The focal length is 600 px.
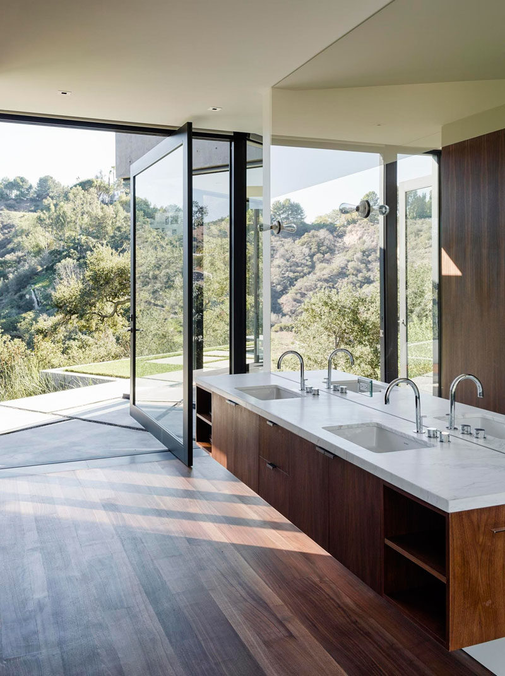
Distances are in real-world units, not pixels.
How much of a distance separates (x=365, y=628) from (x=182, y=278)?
9.55 ft

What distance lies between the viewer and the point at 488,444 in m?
2.07

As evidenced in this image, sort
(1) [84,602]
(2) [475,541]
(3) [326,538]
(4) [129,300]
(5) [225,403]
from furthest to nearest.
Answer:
1. (4) [129,300]
2. (5) [225,403]
3. (1) [84,602]
4. (3) [326,538]
5. (2) [475,541]

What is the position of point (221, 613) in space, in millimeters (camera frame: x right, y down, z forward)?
(-131, 1153, 2502)

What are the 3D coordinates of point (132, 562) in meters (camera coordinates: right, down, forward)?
(-0.60, 1.11, 2.97)

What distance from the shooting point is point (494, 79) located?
6.77ft

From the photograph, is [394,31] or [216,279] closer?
[394,31]

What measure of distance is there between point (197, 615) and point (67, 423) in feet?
12.6

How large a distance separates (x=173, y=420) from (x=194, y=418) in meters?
0.26

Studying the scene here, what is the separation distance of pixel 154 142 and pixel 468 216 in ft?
13.9

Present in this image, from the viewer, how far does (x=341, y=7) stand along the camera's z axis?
2.67 m

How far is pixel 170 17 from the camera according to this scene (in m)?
2.79

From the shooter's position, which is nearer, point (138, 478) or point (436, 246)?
point (436, 246)

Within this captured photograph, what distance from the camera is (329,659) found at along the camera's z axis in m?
2.17

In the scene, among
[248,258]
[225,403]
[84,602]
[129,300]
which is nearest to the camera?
[84,602]

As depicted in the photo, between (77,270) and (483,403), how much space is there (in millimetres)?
7190

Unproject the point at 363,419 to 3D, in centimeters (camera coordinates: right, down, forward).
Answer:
(46, 34, 249)

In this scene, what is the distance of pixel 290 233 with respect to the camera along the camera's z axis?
3.66 m

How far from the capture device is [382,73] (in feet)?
8.89

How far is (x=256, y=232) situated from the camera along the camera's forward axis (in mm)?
4930

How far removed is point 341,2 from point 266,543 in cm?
265

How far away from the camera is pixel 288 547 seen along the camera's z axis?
3135mm

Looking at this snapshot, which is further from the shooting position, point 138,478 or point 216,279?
point 216,279
